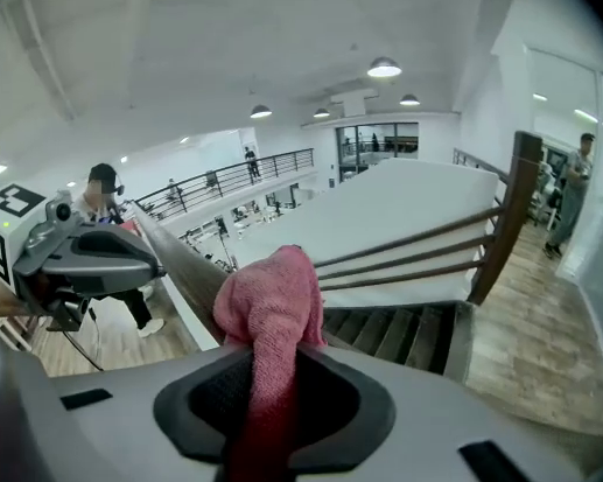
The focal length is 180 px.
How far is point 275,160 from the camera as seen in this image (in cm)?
680.0

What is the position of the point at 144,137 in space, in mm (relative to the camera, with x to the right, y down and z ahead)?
(-3885, -2785, 3147)

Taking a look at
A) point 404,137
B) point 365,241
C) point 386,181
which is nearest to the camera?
point 386,181

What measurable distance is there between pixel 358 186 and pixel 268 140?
19.961 feet

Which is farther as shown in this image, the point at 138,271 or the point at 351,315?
the point at 351,315

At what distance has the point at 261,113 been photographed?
3.991 m

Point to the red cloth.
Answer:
[272,299]

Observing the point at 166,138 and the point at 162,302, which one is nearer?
the point at 162,302

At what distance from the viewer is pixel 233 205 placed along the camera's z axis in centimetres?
565.9

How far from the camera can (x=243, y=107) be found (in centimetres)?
479.8

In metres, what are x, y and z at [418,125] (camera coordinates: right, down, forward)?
(4.315, -4.202, 5.406)

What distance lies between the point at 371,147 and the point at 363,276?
275.36 inches

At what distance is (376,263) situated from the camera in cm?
178.2

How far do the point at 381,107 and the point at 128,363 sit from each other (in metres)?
8.523

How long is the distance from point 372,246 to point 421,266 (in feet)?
1.630

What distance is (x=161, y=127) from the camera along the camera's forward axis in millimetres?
3373

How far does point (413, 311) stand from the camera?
1547 millimetres

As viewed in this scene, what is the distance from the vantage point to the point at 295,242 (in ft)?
8.244
